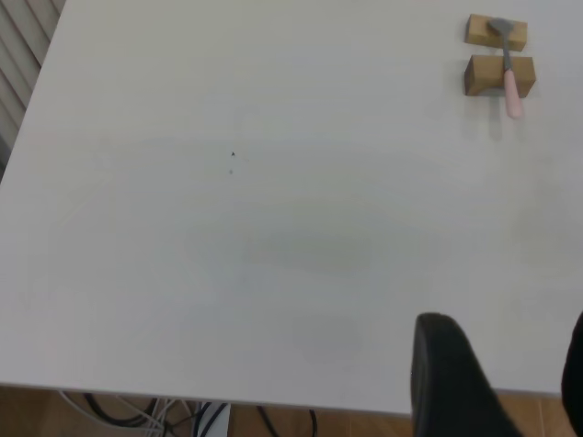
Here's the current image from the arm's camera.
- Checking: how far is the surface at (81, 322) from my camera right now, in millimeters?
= 484
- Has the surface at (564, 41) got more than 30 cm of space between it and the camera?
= Yes.
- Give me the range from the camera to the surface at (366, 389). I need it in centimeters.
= 45.5
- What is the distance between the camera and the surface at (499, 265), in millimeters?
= 500
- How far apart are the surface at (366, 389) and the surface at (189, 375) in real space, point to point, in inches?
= 5.7
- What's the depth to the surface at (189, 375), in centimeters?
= 46.3
